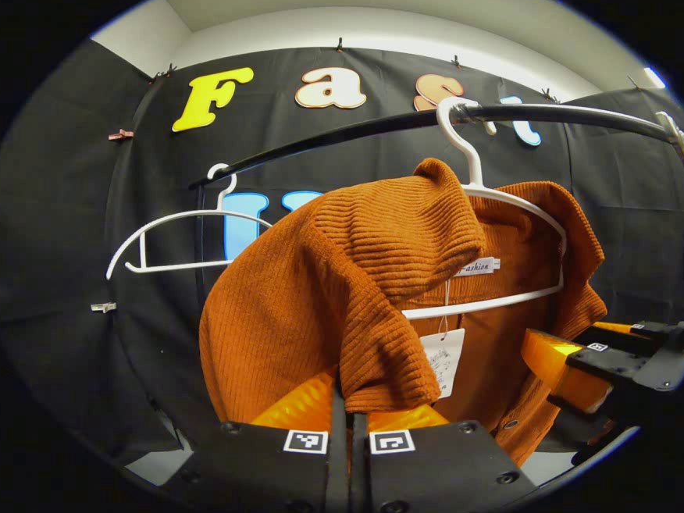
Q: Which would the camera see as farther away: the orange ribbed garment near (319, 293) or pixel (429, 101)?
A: pixel (429, 101)
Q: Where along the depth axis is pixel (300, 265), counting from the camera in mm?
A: ~134 mm
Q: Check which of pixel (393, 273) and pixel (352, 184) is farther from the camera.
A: pixel (352, 184)
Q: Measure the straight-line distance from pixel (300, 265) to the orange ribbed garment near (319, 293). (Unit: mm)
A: ~20 mm
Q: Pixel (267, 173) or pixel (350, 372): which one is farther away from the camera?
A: pixel (267, 173)
